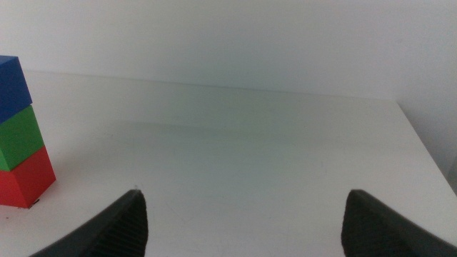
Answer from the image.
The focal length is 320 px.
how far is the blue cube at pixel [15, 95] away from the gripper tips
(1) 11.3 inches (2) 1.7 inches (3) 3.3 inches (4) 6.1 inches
(1)
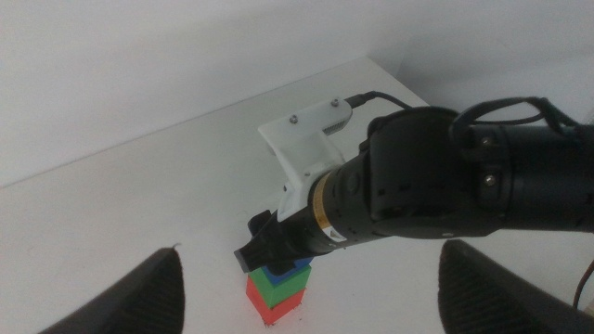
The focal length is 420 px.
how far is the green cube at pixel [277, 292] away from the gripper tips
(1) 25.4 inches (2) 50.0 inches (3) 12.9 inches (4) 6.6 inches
(3)
